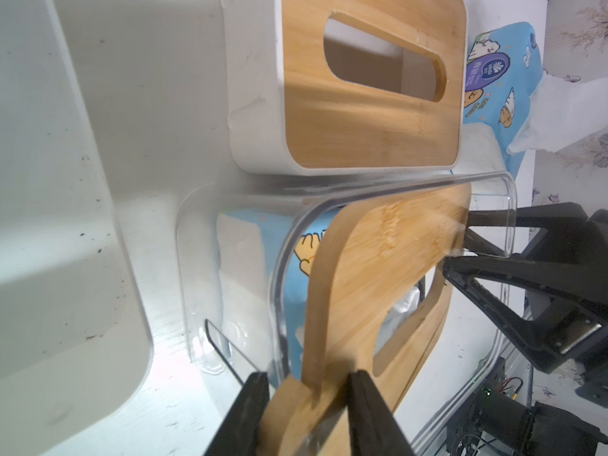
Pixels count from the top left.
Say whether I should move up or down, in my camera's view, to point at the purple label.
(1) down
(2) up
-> (2)
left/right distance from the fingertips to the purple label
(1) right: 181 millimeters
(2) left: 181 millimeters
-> (1)
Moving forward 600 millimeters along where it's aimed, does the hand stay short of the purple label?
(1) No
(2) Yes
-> (1)
